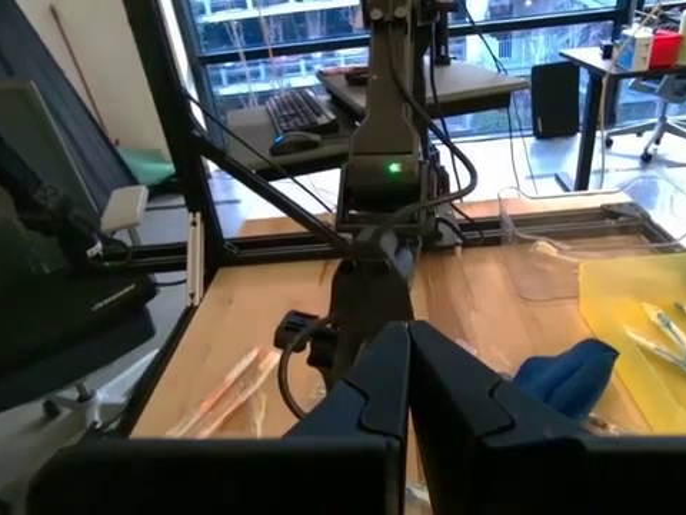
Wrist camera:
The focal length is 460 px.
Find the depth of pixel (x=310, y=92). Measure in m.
~1.559 m.
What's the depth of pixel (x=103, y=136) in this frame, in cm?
~320.0 cm.
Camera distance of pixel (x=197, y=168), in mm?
~737 mm.
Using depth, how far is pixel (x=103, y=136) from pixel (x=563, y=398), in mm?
~3439 mm.
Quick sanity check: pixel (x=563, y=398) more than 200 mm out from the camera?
Yes.
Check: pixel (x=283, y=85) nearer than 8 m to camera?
Yes.
